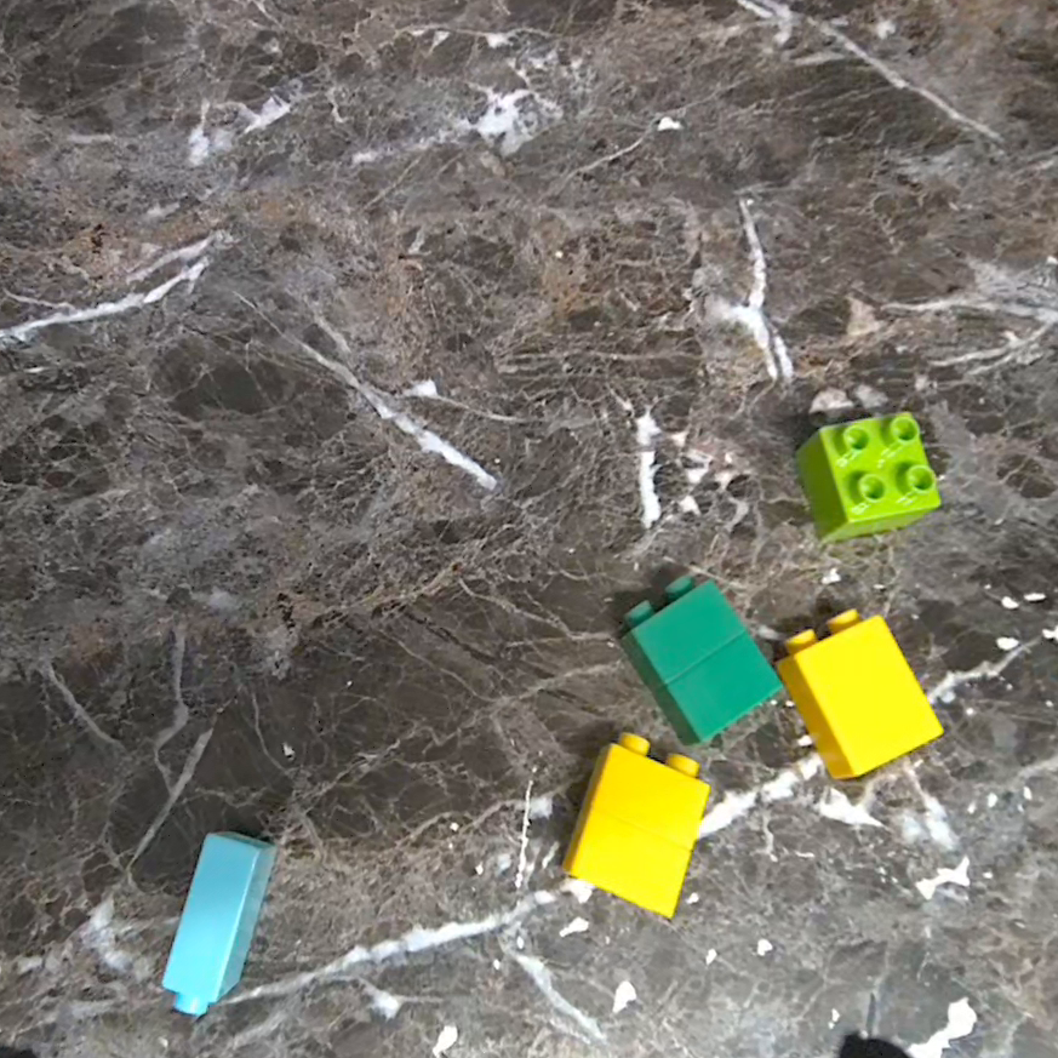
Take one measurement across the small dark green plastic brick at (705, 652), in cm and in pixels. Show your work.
Physical size ≈ 3.6 cm
Opposite edges: (648, 691), (745, 626)
Size in the image = √((745 - 648)² + (691 - 626)²) = 117 px
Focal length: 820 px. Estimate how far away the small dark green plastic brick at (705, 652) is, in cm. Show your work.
Distance from the camera = focal length × physical size / size in the image = 820 × 3.6 / 117 = 25.2 cm
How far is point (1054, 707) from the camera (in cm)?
26.7
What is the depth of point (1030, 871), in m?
0.255
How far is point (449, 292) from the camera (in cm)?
29.9
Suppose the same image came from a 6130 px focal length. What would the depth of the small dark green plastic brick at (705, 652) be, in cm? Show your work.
Distance from the camera = focal length × physical size / size in the image = 6130 × 3.6 / 117 = 188.6 cm
